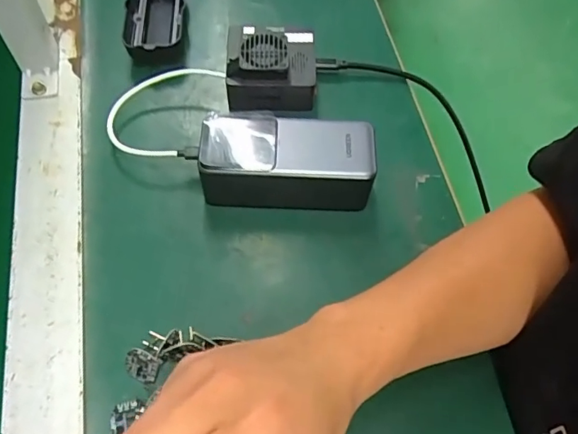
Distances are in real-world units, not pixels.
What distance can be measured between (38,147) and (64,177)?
3.6 centimetres

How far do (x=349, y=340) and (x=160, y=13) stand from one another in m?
0.380

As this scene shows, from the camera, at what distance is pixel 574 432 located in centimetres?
29.2

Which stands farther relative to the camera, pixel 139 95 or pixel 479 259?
pixel 139 95

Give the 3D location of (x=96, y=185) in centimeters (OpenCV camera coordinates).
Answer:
(-15.1, -2.4, 40.3)

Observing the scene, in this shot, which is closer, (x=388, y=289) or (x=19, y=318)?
(x=388, y=289)

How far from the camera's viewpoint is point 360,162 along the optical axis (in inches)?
14.50

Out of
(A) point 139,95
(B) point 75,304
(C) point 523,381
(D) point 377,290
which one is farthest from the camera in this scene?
(A) point 139,95

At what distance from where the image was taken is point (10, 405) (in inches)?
12.86

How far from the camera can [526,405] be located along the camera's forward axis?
322 mm

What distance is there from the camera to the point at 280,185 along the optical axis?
14.85 inches

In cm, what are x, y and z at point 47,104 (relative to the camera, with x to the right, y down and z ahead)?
(-20.6, -9.6, 43.9)

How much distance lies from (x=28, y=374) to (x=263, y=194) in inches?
7.88

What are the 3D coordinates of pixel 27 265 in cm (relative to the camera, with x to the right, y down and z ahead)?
(-18.9, 3.5, 37.1)

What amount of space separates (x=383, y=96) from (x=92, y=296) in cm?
29.8

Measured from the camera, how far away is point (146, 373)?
13.18 inches

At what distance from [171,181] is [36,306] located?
13.2cm

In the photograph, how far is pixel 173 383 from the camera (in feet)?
0.737

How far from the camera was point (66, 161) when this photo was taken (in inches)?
16.29

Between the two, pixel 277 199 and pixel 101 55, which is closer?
pixel 277 199

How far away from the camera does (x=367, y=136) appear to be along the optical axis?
0.380 meters

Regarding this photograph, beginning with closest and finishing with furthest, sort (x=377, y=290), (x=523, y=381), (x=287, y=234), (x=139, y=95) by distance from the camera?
(x=377, y=290) → (x=523, y=381) → (x=287, y=234) → (x=139, y=95)

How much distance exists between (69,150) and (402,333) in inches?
11.97
